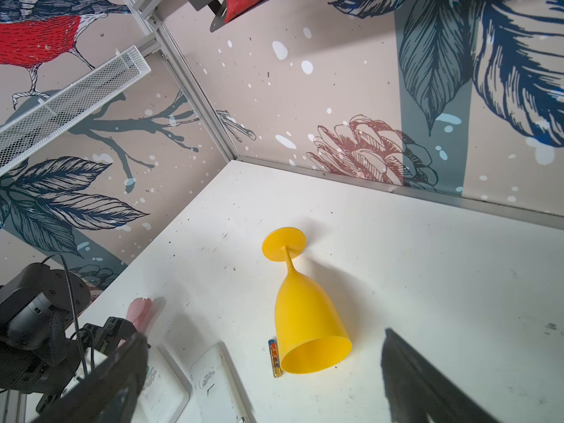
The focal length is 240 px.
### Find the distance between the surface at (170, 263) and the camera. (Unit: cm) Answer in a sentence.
The surface at (170, 263) is at a depth of 55.1 cm.

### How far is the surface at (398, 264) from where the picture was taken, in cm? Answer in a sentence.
Along the camera's viewing axis, the surface at (398, 264) is 34.8 cm out.

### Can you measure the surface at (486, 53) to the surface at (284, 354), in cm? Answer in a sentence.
The direct distance between the surface at (486, 53) and the surface at (284, 354) works out to 37.8 cm.

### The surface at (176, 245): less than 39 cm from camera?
No.

